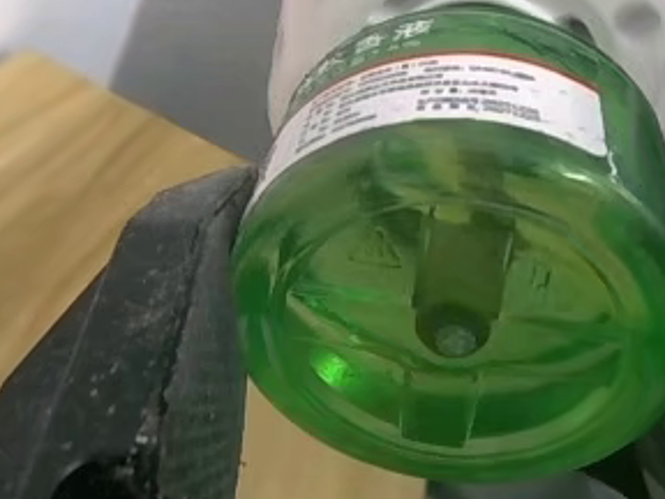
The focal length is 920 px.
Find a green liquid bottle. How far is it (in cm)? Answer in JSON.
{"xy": [462, 287], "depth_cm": 8.6}
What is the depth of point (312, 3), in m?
0.12
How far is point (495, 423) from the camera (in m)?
0.09
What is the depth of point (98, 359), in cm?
6.6
